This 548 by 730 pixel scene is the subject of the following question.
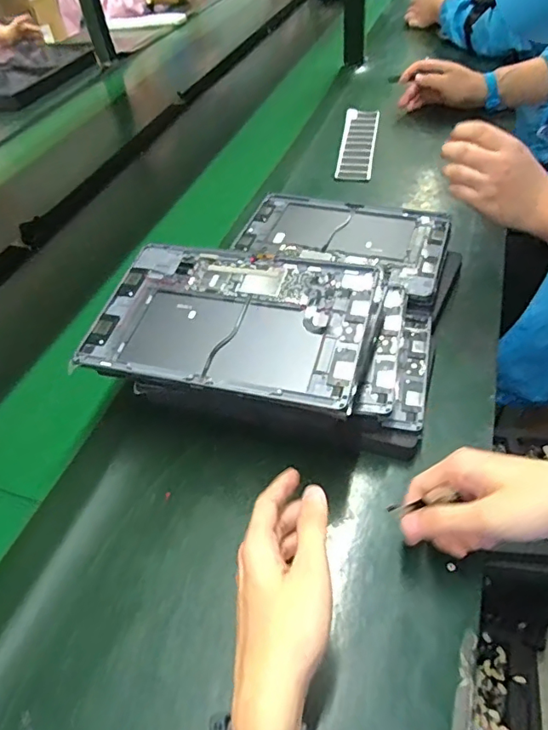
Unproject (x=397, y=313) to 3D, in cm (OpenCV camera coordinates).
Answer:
(13.2, -5.5, 53.4)

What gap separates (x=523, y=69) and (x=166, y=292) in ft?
2.82

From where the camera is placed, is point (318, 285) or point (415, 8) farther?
point (415, 8)

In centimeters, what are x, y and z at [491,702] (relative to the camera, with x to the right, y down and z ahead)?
(36.6, 56.8, 84.4)

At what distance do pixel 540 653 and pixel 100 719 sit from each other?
899 mm

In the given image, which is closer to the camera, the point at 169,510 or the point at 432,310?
the point at 169,510

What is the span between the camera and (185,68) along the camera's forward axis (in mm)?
2551

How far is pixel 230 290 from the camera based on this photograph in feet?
1.63

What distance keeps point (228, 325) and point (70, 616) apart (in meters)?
0.28

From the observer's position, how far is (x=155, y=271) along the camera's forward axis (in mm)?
527

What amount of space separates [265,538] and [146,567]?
13.3 centimetres

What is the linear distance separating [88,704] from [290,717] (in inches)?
6.98

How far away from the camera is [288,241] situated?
2.158ft

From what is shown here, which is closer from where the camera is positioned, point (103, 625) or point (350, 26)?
point (103, 625)

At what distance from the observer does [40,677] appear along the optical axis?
377 millimetres

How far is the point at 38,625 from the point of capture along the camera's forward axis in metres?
0.40

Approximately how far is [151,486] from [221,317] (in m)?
0.17

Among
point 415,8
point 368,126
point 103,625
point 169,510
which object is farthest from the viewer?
point 415,8

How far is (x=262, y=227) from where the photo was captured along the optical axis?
2.226 feet

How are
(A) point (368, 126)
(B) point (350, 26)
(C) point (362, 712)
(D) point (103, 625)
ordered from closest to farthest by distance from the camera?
(C) point (362, 712)
(D) point (103, 625)
(A) point (368, 126)
(B) point (350, 26)

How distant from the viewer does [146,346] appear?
0.47 metres

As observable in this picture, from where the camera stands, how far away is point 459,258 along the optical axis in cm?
66.6

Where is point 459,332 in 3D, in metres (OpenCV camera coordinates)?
(0.223, -0.039, 0.601)
